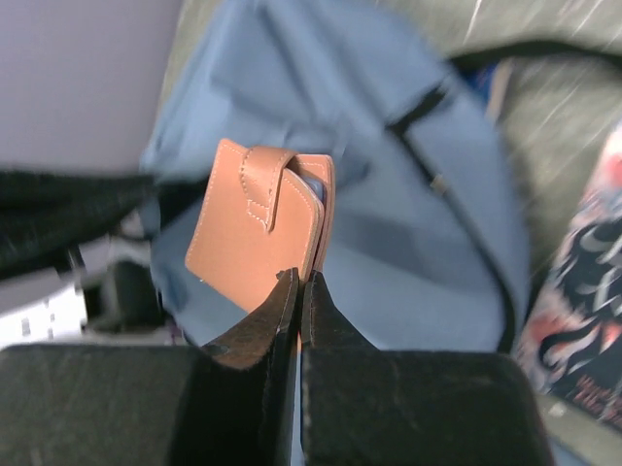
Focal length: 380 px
At which pixel can you see any bag, and how far away, in inches?
(408,194), 10.6 inches
